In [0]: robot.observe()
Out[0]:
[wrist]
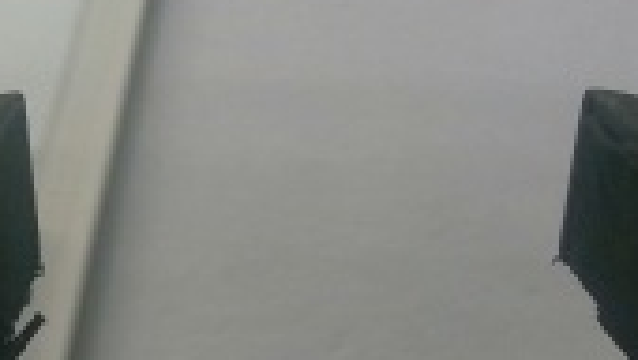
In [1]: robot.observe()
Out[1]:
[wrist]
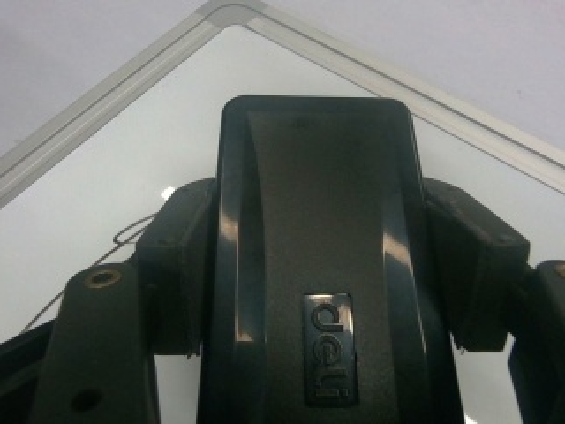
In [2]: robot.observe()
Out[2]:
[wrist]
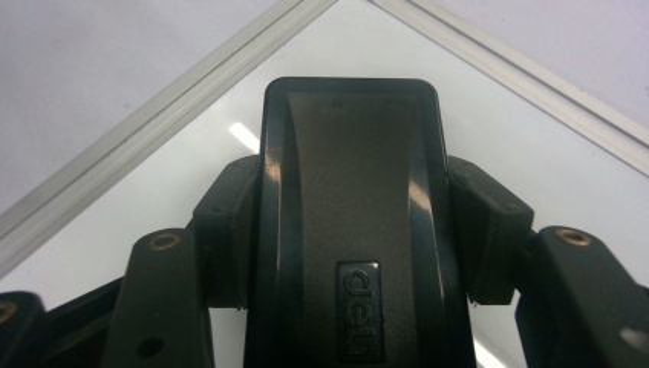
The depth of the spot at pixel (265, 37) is 5.5 inches.
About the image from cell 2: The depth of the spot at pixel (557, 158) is 4.9 inches.
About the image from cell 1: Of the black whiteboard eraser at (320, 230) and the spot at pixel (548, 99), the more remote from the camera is the spot at pixel (548, 99).
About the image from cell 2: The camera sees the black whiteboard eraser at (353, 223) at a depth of 3.0 inches.
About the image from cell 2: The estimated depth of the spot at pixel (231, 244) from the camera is 2.7 inches.
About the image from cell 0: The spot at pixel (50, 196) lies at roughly 7.0 inches from the camera.
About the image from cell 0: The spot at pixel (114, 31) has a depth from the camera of 8.0 inches.
